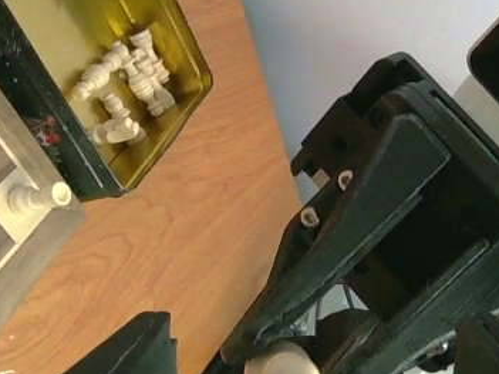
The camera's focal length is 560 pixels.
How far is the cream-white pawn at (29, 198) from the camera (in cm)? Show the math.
Actual size ≈ 3.4 cm
Edge pixels: (7, 200), (71, 196)
Apparent size = √((71 − 7)² + (200 − 196)²) = 64 px
Depth = focal length × actual size ÷ apparent size = 560 × 3.4 ÷ 64 = 29.8 cm
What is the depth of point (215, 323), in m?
0.504
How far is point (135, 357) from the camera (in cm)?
7.4
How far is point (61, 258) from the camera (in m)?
0.357
